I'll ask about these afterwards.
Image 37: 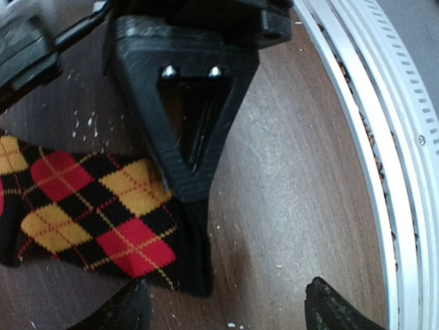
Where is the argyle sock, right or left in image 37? left
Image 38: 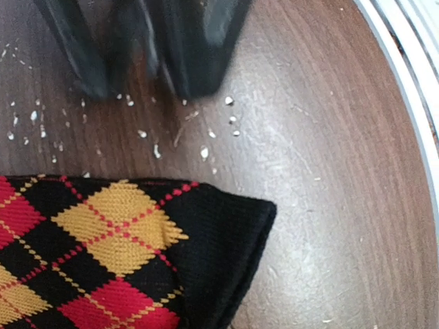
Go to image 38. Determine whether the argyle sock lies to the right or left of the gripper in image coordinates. left
